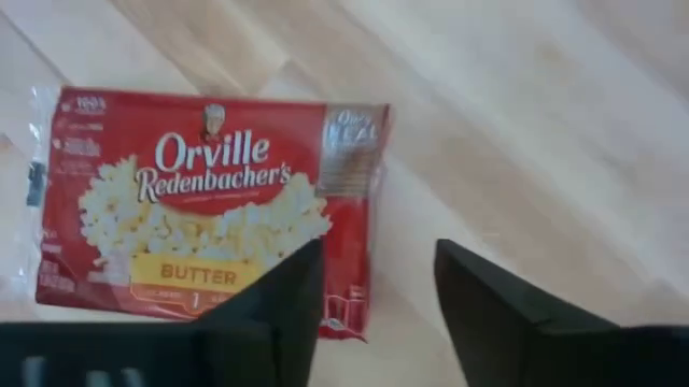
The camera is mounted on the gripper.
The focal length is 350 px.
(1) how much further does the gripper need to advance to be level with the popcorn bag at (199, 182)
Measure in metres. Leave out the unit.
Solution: 0.052
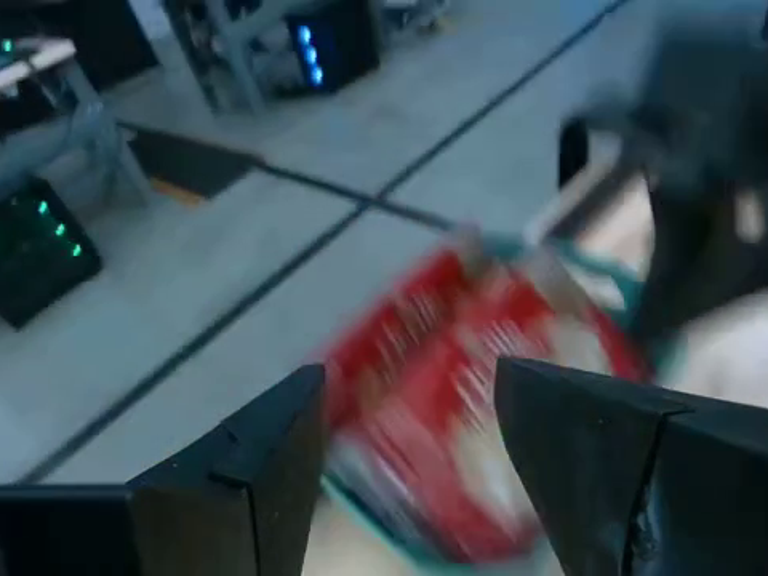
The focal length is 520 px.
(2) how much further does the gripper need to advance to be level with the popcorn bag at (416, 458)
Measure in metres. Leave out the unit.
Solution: 0.101
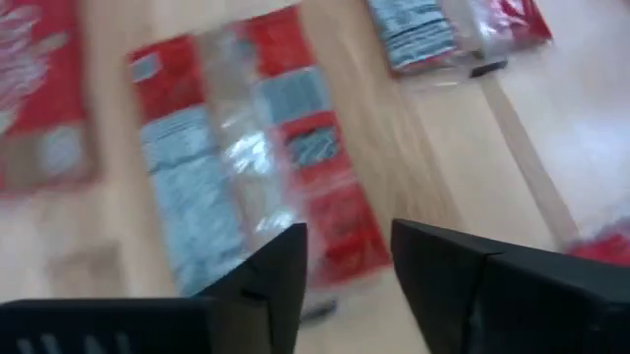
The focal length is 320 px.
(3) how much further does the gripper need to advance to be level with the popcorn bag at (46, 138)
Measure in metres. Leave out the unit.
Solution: 0.071
